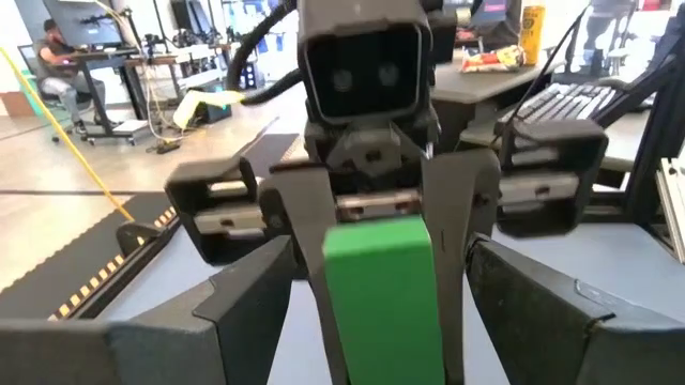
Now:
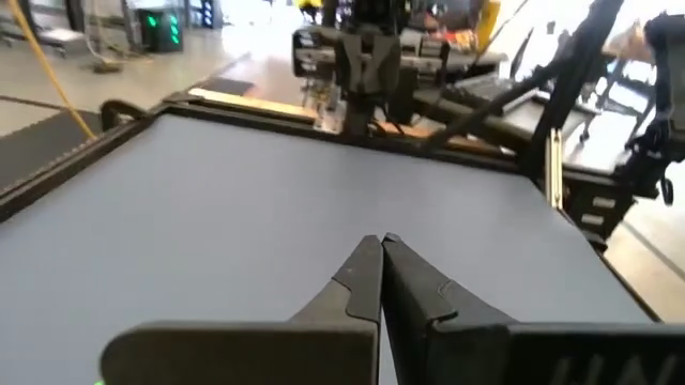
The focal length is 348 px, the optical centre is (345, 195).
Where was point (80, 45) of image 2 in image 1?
[145, 131]
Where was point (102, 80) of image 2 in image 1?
[165, 159]
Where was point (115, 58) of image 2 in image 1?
[174, 136]
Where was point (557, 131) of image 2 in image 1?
[670, 160]
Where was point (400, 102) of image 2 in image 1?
[446, 146]
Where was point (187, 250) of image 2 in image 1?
out of view
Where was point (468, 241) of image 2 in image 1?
hidden
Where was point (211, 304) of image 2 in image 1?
out of view
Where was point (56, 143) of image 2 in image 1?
hidden
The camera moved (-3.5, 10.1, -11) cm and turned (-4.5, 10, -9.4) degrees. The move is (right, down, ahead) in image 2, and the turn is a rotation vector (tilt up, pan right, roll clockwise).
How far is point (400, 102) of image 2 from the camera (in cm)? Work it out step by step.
In image 1: (446, 146)
Lens distortion: small
Corrected for the turn = (446, 146) rotated by (4.5, -10, 9.4) degrees = (392, 132)
Shift in y = 132 - 102 = 30 px
Pixels from centre = 132 - 195 = -63 px
Depth = (focal length * move down - pixels from centre * move ahead) / shift = (348 * 10.1 - (-63) * (-11)) / 30 = (3514.8 - 693) / 30 = 2821.8 / 30 = 94.1 cm
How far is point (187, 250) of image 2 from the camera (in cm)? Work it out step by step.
In image 1: out of view, so can't triangulate
Depth ~ 37.1 cm
